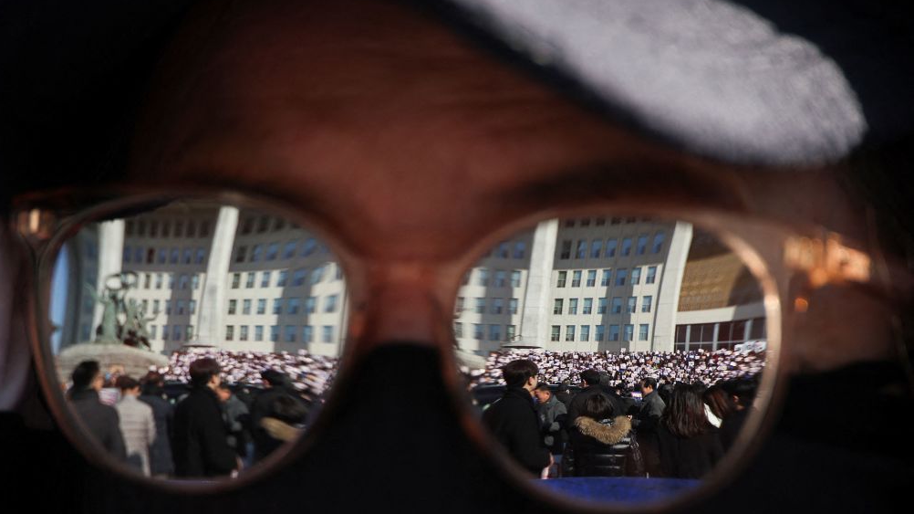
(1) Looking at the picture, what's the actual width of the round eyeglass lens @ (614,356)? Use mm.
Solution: approximately 50 millimetres
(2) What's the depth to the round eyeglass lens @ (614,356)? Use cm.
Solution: approximately 15.9 centimetres
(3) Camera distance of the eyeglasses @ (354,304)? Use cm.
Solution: approximately 16.6 centimetres
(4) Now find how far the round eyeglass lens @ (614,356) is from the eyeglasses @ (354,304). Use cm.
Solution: approximately 4.3 centimetres
